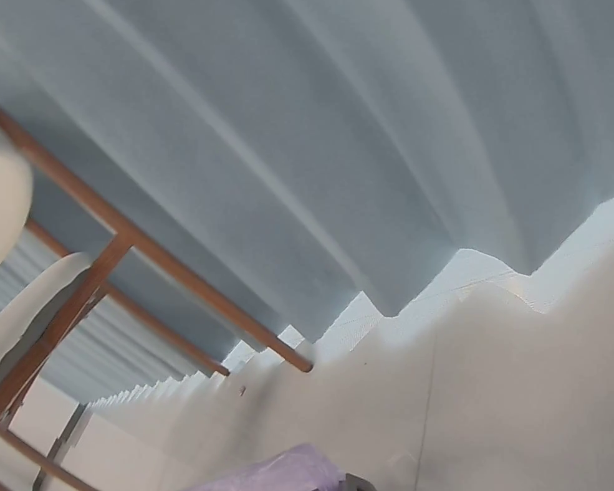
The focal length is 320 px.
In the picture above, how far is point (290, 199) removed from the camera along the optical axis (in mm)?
423

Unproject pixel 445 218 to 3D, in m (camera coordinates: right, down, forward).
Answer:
(0.200, -0.045, 0.456)

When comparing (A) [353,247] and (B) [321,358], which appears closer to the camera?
(A) [353,247]

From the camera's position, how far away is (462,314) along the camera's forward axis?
0.441 m

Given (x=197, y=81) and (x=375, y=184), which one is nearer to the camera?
(x=197, y=81)

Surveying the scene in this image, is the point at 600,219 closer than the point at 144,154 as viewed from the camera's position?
Yes

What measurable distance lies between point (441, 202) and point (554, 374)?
0.270m

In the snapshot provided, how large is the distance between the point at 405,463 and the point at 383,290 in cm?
25.1

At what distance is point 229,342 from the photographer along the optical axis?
83.7cm

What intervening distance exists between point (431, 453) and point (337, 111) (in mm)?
424

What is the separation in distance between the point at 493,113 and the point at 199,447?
85.3cm

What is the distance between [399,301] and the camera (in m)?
0.492

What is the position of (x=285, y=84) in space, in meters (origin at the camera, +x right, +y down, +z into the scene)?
(-0.027, -0.189, 0.378)

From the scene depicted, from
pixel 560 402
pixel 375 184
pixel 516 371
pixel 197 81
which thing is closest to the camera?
pixel 560 402

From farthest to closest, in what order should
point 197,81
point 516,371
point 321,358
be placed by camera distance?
point 321,358 → point 197,81 → point 516,371

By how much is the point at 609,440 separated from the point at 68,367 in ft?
7.408

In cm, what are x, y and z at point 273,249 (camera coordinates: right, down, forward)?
(-5.7, 0.6, 56.2)

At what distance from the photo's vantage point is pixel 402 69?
0.993ft

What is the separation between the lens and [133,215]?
1.813 ft

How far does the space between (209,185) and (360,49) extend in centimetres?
29.8

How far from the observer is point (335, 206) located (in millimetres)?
428

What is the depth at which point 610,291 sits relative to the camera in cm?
28.9

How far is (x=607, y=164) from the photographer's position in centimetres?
30.8
